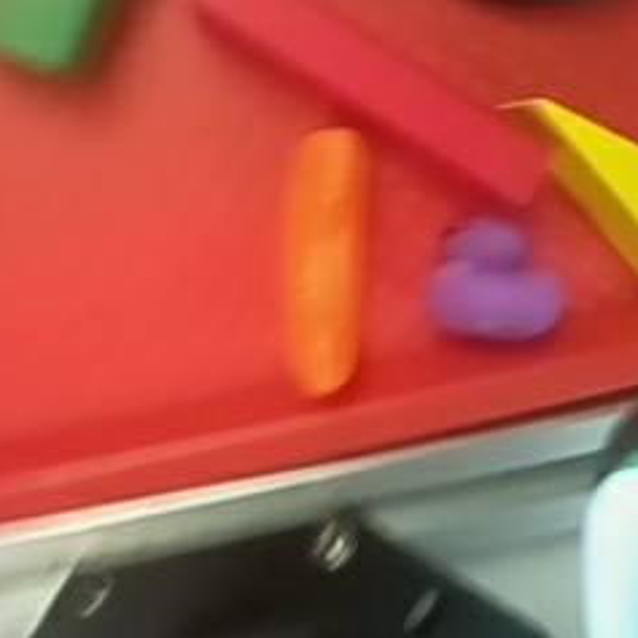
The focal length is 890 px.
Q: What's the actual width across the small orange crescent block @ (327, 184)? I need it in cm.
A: 2.0 cm.
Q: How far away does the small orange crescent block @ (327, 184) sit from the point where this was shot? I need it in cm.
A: 21.2 cm.
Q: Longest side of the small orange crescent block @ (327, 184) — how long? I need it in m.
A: 0.063 m.
